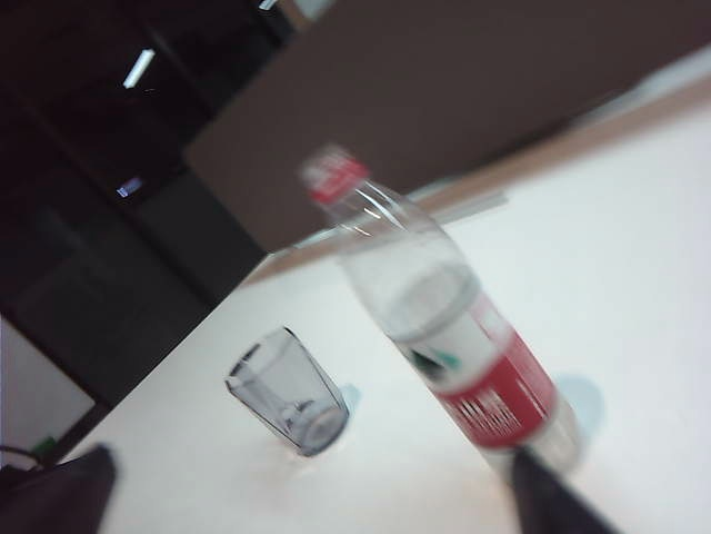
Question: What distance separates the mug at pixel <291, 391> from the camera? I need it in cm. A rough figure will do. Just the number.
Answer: 46

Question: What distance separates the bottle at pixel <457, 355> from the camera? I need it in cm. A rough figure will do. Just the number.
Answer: 27

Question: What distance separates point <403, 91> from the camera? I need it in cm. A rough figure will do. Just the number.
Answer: 81

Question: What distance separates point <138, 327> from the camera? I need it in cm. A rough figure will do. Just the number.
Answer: 340

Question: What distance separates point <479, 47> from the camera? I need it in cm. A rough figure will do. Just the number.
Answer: 70

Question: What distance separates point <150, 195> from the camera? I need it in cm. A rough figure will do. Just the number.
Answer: 360

